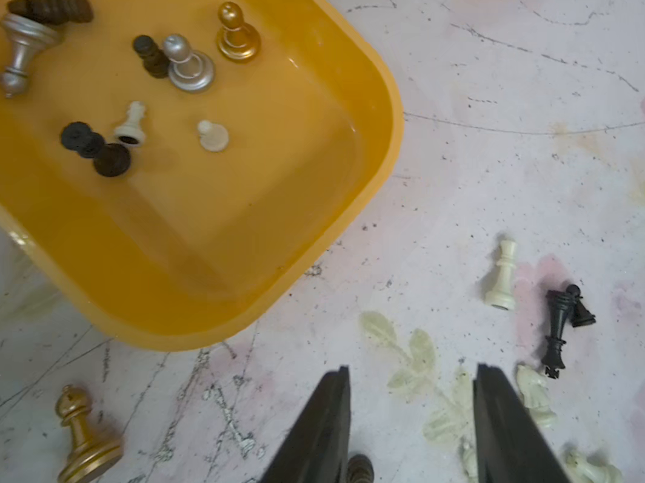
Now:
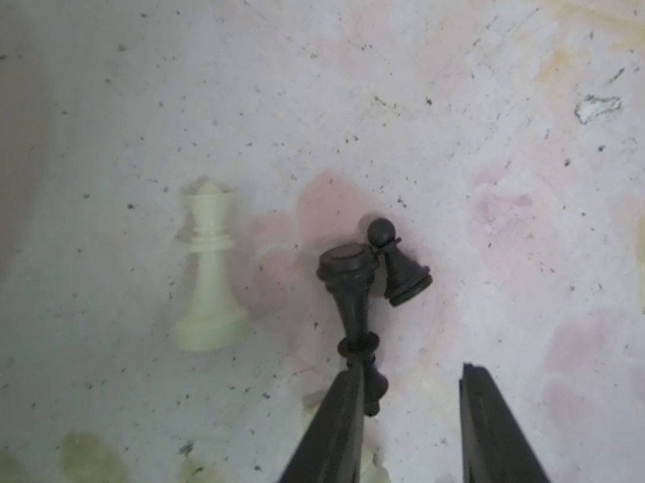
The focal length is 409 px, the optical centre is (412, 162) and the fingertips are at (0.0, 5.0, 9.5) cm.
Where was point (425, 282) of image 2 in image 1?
[591, 321]
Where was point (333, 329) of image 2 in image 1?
[542, 329]
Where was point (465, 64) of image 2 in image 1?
[621, 229]
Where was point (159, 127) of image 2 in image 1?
[491, 207]
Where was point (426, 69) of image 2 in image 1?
[604, 225]
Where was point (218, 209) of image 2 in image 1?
[513, 249]
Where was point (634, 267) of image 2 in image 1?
out of view
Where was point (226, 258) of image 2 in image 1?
[511, 272]
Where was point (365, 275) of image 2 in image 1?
[567, 305]
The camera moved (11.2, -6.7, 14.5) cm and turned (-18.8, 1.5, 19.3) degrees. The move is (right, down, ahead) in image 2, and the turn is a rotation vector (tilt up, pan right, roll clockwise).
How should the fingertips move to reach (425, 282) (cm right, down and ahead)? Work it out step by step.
In image 1: (591, 321)
Lens distortion: small
Corrected for the turn = (591, 321) rotated by (18.8, -1.5, -19.3) degrees = (589, 120)
Disparity in x = 589 − 425 = 164 px
Pixels from centre = 589 − 412 = 177 px
Depth = (focal length × move right − pixels from centre × move ahead) ÷ disparity = (409 × 11.2 − 177 × 14.5) ÷ 164 = (4580.8 − 2566.5) ÷ 164 = 2014.3 ÷ 164 = 12.3 cm
Right of the camera ≈ 0.4 cm
Down from the camera ≈ 3.4 cm
Offset = (right, down, depth) − fingertips = (0.4, 3.4, 12.3) − (0.0, 5.0, 9.5) = (0.4, -1.6, 2.8) cm
Between the fingers? no
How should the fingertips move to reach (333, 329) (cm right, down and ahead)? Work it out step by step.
In image 1: (542, 329)
Lens distortion: small
Corrected for the turn = (542, 329) rotated by (18.8, -1.5, -19.3) degrees = (546, 142)
Disparity in x = 546 − 333 = 213 px
Pixels from centre = 546 − 412 = 134 px
Depth = (focal length × move right − pixels from centre × move ahead) ÷ disparity = (409 × 11.2 − 134 × 14.5) ÷ 213 = (4580.8 − 1943) ÷ 213 = 2637.8 ÷ 213 = 12.4 cm
Right of the camera ≈ -2.4 cm
Down from the camera ≈ 4.8 cm
Offset = (right, down, depth) − fingertips = (-2.4, 4.8, 12.4) − (0.0, 5.0, 9.5) = (-2.4, -0.2, 2.9) cm
Between the fingers? no
